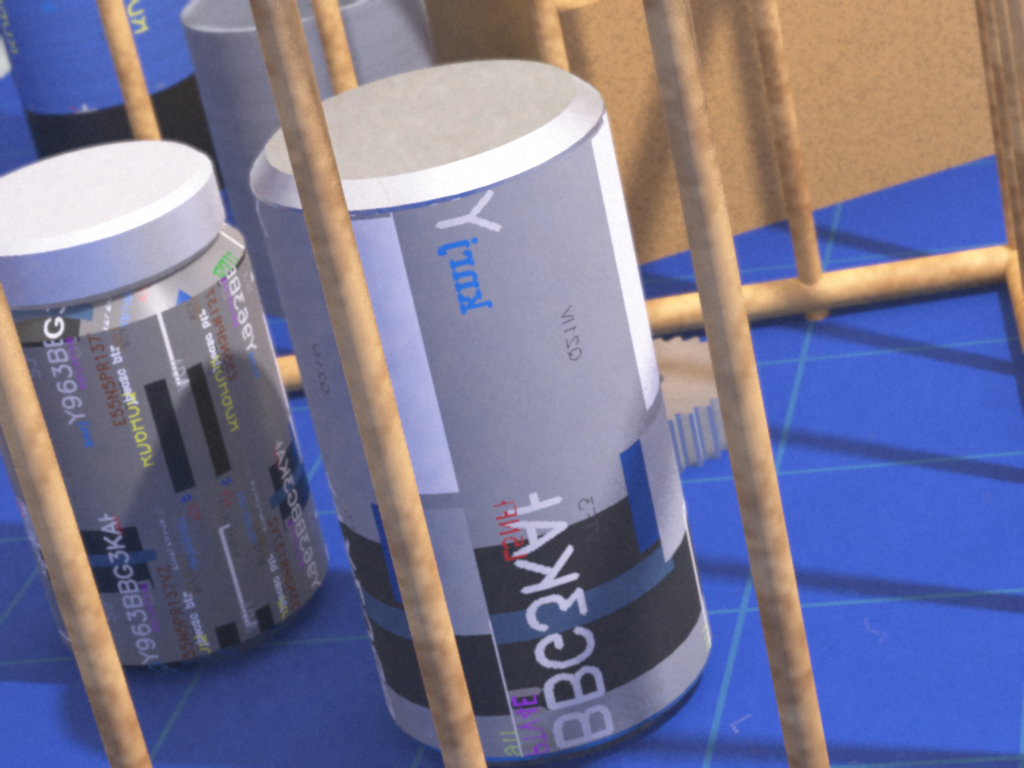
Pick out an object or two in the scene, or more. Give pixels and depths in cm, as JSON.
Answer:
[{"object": "jar", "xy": [159, 403], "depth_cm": 52.9}]

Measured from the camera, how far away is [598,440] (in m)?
0.473

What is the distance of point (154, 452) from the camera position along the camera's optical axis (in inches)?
20.95

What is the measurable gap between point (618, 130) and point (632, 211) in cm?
2.3

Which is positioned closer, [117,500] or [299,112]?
[299,112]

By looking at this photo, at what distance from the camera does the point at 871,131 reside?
2.358 feet

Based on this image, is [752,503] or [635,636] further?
[635,636]

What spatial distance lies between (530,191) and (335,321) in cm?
8.9

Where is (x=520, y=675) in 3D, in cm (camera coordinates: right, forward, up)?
(0.2, 48.5, -5.4)

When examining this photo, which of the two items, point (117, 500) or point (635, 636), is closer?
point (635, 636)

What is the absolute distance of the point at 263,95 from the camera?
2.282ft

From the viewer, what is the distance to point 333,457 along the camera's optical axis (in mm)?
484

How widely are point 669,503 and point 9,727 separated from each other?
157 mm

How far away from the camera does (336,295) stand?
1.206ft

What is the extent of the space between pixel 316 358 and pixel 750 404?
0.124 meters

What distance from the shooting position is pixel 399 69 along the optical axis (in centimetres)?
70.2

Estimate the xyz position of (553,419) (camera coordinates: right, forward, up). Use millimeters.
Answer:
(7, 466, -6)

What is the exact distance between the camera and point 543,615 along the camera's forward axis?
18.88 inches
